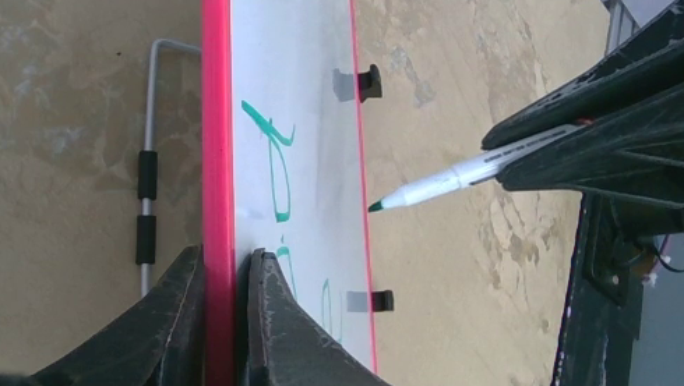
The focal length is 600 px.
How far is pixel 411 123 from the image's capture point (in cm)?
48.9

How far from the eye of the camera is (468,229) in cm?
51.9

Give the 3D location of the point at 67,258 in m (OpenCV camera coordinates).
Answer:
(-0.136, 0.033, 0.284)

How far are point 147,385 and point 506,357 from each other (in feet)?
1.624

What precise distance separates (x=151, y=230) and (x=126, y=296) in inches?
1.43

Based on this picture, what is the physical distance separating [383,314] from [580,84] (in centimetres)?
25.2

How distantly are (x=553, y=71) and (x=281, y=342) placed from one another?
2.122 feet

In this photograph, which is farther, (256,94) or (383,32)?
(383,32)

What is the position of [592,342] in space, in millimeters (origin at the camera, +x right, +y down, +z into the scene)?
(236, 142, 613)

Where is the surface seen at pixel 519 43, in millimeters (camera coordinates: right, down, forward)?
(179, -153, 633)

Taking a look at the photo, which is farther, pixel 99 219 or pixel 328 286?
pixel 99 219

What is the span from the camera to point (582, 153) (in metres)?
0.215

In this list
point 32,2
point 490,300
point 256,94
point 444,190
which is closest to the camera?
point 256,94

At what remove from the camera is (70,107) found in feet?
0.969

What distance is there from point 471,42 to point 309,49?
0.360 meters

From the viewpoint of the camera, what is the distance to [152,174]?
1.046ft

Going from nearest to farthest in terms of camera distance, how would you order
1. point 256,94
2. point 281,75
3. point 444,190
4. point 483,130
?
1. point 256,94
2. point 281,75
3. point 444,190
4. point 483,130

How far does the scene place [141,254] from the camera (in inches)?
12.12

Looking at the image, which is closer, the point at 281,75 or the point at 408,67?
the point at 281,75

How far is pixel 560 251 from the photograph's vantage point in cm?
61.5

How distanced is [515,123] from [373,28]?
10.79 inches

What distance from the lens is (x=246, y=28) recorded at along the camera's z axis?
154mm

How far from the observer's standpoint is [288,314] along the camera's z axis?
0.101 m
